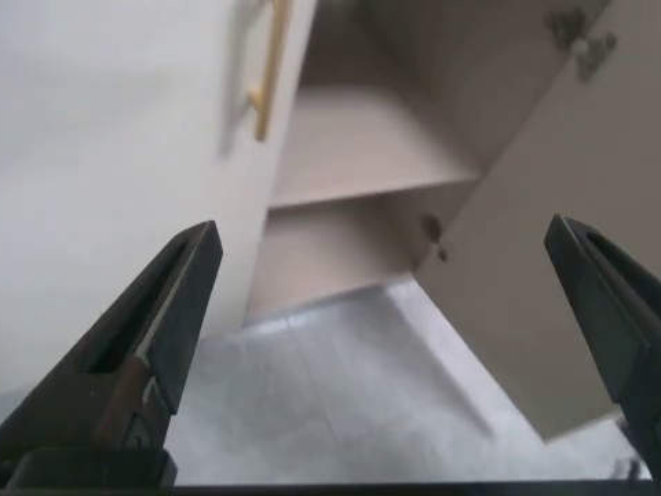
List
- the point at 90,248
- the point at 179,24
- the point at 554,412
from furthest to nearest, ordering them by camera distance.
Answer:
the point at 554,412
the point at 90,248
the point at 179,24

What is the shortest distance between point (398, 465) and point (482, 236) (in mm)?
440

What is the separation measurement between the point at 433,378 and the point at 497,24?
0.645 m

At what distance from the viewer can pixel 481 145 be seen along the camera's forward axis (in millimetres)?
684

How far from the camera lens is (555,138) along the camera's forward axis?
1.846ft

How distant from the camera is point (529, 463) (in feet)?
2.852

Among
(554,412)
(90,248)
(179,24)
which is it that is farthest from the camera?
(554,412)

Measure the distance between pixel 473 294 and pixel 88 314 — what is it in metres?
0.577

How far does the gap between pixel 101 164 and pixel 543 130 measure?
516mm

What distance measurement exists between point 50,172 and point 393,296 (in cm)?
73.3

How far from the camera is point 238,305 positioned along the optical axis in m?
0.686

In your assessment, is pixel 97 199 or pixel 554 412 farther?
pixel 554 412

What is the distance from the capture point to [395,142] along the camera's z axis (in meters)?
0.694

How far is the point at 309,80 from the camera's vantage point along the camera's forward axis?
720 millimetres

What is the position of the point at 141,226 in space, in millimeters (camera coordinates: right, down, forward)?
(-188, -21, 456)

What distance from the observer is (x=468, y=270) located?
756mm

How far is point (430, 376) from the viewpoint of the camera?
2.949ft

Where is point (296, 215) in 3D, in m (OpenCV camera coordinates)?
(-0.066, -0.064, 0.898)

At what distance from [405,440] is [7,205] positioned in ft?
2.368

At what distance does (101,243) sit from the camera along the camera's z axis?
452 mm

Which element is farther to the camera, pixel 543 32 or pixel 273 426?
pixel 273 426

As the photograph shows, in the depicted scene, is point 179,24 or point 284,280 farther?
point 284,280

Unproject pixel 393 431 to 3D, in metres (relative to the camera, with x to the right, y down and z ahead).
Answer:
(0.118, 0.345, 0.827)
